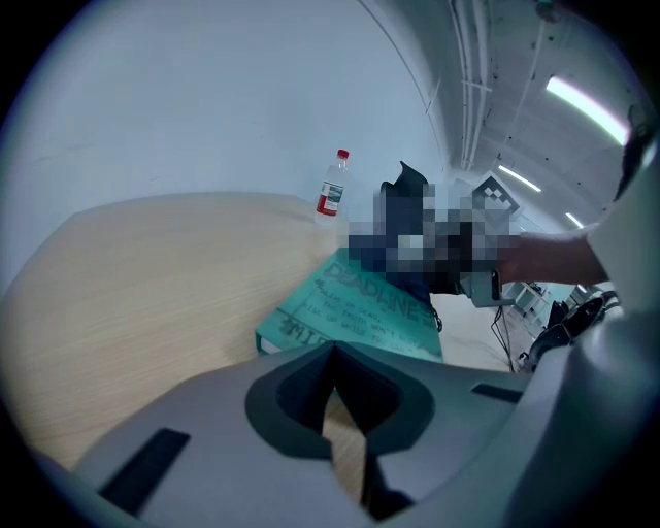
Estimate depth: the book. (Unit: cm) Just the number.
16.2

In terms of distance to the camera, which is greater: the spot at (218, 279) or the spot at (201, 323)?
spot at (218, 279)

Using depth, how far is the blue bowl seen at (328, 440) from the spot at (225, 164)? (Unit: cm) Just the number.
Not in the image

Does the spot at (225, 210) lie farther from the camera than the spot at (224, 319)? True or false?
True

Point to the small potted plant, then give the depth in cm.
Not in the image

